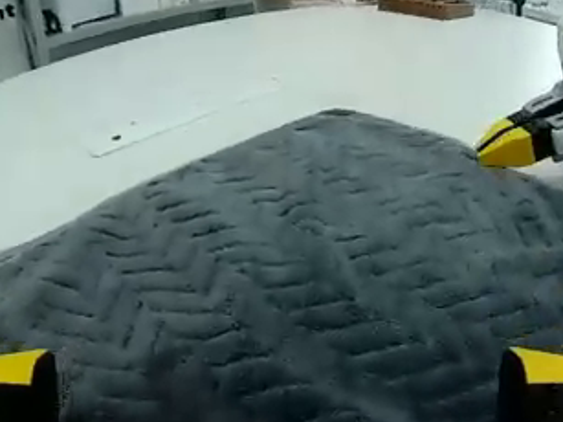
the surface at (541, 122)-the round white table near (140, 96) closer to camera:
the surface at (541, 122)
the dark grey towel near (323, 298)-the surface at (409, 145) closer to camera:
the dark grey towel near (323, 298)
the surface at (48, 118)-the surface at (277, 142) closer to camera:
the surface at (277, 142)
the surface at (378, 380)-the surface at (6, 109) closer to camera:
the surface at (378, 380)
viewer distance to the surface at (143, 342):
16.4cm
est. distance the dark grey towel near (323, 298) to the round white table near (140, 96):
40.4cm
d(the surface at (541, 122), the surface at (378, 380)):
25.1cm
